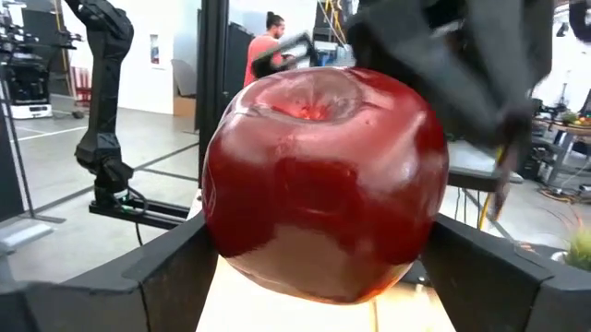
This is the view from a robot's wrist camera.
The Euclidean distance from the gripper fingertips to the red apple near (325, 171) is 43 millimeters.
